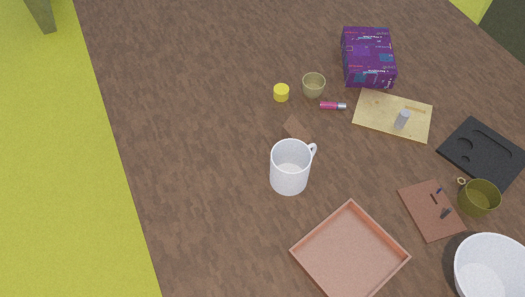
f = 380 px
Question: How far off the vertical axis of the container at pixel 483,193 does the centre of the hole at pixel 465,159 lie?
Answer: 4.5 inches

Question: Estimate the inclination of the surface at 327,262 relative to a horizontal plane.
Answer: 0°

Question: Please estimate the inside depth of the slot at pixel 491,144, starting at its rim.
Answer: 0.2 inches

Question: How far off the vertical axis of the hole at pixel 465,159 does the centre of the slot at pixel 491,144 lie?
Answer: 3.6 inches

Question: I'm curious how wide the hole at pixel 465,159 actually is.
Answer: 0.8 inches

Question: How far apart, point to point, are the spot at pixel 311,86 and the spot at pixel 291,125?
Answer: 6.9 inches

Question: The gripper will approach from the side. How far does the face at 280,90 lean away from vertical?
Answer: 90°

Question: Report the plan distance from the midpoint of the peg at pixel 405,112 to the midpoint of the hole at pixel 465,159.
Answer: 7.0 inches

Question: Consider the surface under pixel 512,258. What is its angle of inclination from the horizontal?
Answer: 67°

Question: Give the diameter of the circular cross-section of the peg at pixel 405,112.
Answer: 1.0 inches

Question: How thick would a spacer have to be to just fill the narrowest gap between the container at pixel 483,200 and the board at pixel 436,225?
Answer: 0.7 inches

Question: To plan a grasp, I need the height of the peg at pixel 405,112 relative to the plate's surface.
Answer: 2.2 inches

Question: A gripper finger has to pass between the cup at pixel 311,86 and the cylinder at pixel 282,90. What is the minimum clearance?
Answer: 1.5 inches

